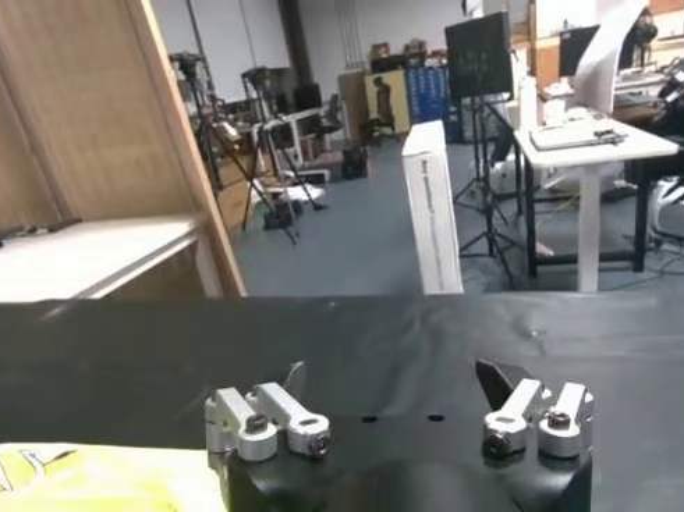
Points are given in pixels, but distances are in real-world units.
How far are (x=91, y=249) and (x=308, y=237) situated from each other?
7.949ft

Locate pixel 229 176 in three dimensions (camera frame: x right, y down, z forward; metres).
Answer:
(-1.093, -0.780, 4.569)

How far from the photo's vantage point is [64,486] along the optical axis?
0.425 m

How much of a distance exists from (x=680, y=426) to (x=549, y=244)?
2467mm

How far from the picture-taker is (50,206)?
7.049 ft

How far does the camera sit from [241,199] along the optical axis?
4.505m

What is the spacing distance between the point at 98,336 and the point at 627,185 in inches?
138.73

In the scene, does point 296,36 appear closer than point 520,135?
No

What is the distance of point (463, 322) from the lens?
1.844 ft

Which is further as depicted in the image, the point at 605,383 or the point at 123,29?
the point at 123,29

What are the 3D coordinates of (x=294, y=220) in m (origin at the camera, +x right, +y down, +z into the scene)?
(-0.418, -0.317, 4.176)

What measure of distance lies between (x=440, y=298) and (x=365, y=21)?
642.4 centimetres

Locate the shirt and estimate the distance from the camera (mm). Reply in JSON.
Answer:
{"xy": [49, 475], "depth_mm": 444}

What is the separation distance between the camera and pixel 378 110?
6.378 meters

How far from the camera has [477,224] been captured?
10.347 ft

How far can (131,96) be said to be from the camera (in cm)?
166.4

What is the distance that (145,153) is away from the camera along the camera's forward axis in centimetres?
173.5

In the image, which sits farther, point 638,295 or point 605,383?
point 638,295
